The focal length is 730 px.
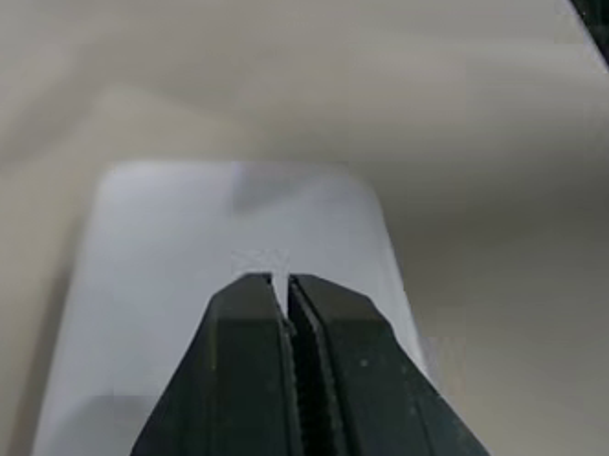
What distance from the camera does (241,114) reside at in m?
0.307

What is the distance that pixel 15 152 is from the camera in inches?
10.58

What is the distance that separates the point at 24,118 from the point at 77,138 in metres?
0.027

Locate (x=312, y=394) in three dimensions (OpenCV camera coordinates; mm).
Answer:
(1, 17, 73)

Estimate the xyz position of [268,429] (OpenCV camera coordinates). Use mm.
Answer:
(-3, 18, 64)

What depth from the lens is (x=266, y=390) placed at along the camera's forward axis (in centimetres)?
6.8

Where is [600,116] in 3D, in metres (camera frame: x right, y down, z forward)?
(0.132, -0.050, 0.340)

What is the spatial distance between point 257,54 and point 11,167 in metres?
0.134

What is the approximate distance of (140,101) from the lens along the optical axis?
308 millimetres

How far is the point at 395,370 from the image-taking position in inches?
2.84

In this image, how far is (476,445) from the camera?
0.067 m

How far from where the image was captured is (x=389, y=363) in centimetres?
7.3

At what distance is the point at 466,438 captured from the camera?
67 millimetres

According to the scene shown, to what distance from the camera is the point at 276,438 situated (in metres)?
0.064
